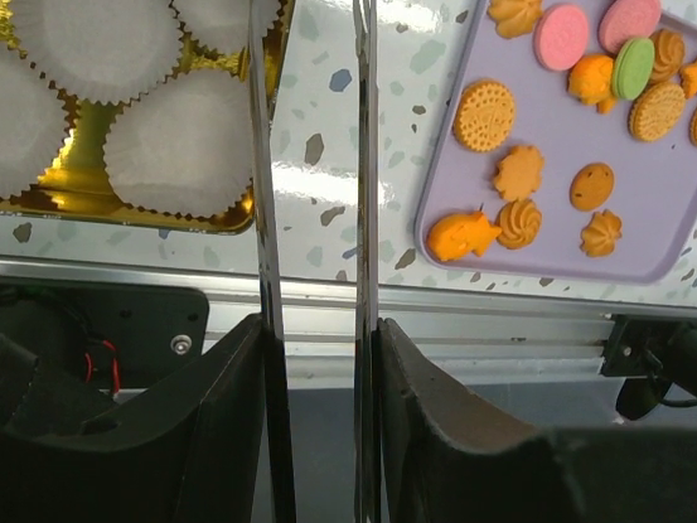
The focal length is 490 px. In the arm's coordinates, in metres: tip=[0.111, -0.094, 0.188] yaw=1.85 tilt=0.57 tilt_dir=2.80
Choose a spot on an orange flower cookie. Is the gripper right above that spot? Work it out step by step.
Orange flower cookie: at (514, 6)
Going straight down, the gripper lands at: (236, 192)
Gap right in the picture ≈ 0.186 m
Gap up in the picture ≈ 0.103 m
Picture right, in the arm's axes = (cos(yaw), sin(yaw)) = (cos(1.85), sin(1.85)) = (-0.276, 0.961)
Picture up, in the arm's axes = (-sin(yaw), cos(yaw)) = (-0.961, -0.276)
Move = gap right * picture right + gap up * picture up = 0.186 * (-0.276, 0.961) + 0.103 * (-0.961, -0.276) = (-0.150, 0.150) m
New position = tip + move = (0.111, -0.094) + (-0.150, 0.150) = (-0.039, 0.056) m
Distance to move = sqrt((-0.150)^2 + 0.150^2) = 0.212 m
Lined up (within 0.02 m)? 0.212 >= 0.02, so no
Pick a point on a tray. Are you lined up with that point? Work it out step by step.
Tray: at (663, 177)
Going straight down, the gripper lands at: (236, 192)
Gap right in the picture ≈ 0.385 m
Gap up in the picture ≈ -0.028 m, after correcting for the viewing angle (in raw pixels, the point is above the landing spot)
Picture right, in the arm's axes = (cos(yaw), sin(yaw)) = (cos(1.85), sin(1.85)) = (-0.276, 0.961)
Picture up, in the arm's axes = (-sin(yaw), cos(yaw)) = (-0.961, -0.276)
Move = gap right * picture right + gap up * picture up = 0.385 * (-0.276, 0.961) + (-0.028) * (-0.961, -0.276) = (-0.079, 0.378) m
New position = tip + move = (0.111, -0.094) + (-0.079, 0.378) = (0.032, 0.284) m
Distance to move = sqrt((-0.079)^2 + 0.378^2) = 0.386 m
Lined up (within 0.02 m)? 0.386 >= 0.02, so no
